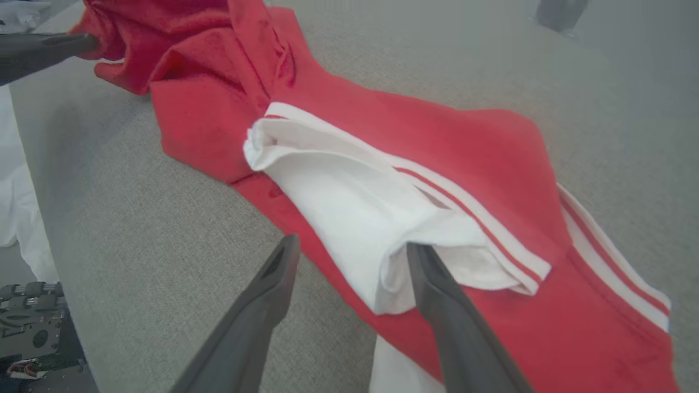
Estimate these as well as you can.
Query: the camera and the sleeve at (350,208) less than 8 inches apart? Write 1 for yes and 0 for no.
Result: 1
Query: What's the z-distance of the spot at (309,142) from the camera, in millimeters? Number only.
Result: 116
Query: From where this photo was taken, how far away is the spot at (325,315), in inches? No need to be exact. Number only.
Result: 5
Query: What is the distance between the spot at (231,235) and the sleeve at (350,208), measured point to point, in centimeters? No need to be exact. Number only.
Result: 9
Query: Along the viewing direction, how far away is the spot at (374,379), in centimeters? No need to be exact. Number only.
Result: 12
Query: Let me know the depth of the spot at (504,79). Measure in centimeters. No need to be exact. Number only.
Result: 21
